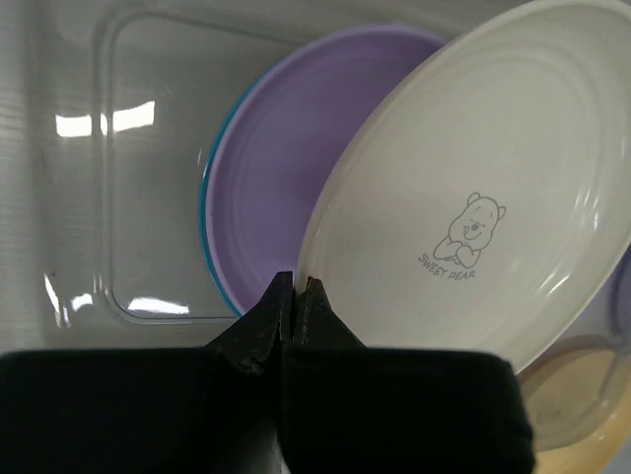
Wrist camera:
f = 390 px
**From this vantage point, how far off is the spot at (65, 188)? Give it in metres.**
0.211 metres.

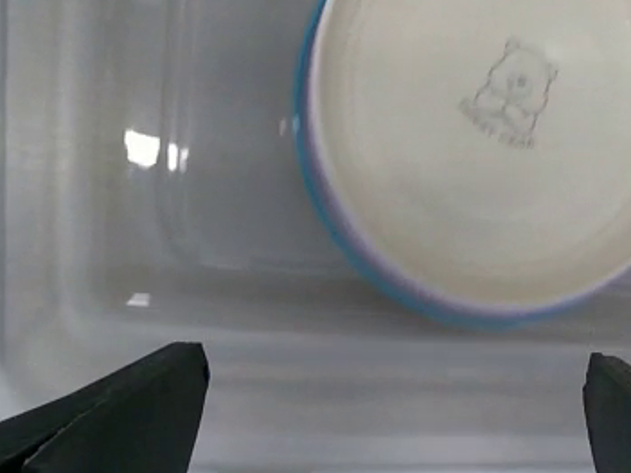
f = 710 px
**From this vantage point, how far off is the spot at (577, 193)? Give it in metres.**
0.333 metres.

